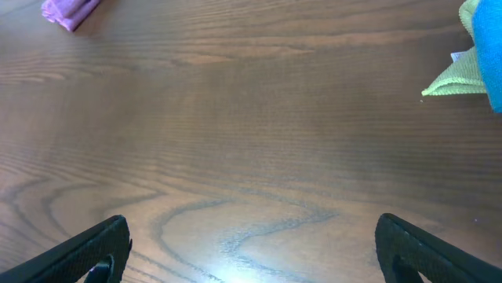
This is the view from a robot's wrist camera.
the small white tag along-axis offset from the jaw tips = 17.9 cm.
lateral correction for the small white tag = Right.
